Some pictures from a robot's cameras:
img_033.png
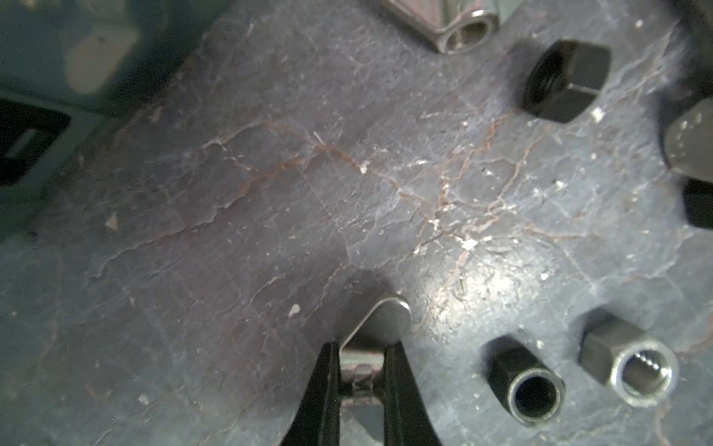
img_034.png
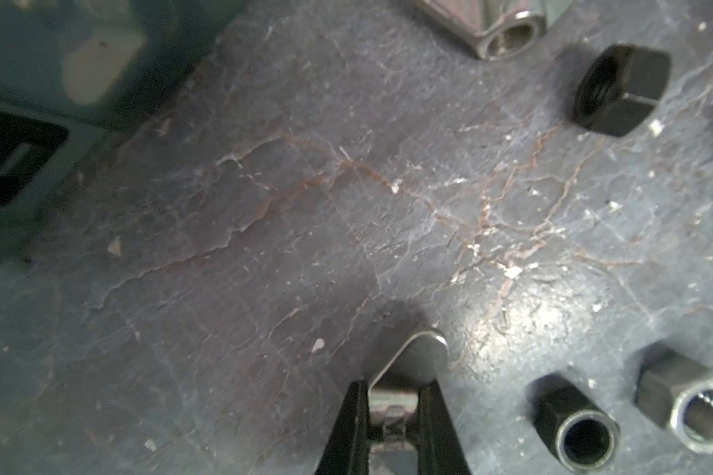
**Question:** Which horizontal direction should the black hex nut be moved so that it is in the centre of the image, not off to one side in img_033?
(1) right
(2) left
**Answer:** 2

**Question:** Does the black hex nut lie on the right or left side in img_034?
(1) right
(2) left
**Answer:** 1

